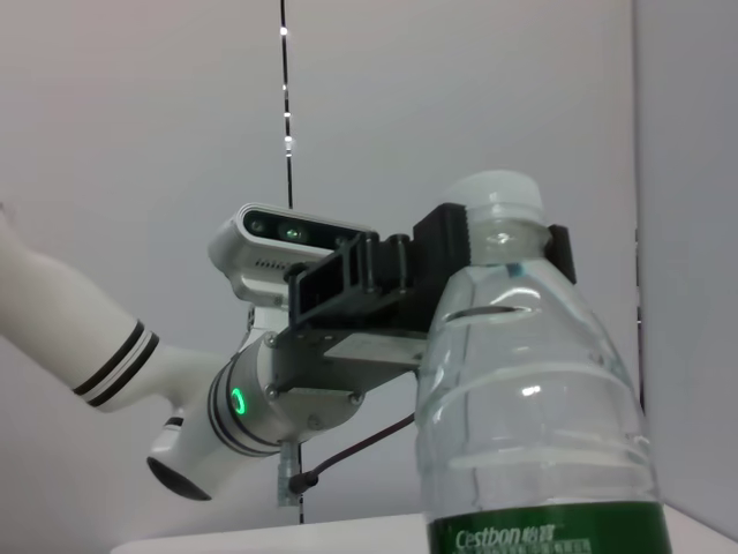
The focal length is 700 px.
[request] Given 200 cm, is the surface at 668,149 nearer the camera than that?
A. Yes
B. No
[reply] A
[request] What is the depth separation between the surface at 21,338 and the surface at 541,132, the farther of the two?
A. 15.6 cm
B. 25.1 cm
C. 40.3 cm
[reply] C
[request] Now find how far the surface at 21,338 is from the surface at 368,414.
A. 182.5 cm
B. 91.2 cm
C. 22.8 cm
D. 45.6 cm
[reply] D
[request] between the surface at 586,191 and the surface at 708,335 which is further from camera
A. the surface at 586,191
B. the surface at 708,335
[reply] A
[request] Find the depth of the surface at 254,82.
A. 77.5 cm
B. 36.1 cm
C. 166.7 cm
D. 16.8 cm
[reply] A
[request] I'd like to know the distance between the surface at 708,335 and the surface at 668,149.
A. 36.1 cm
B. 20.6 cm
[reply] B
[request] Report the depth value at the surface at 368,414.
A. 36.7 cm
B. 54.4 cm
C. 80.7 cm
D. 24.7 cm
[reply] C
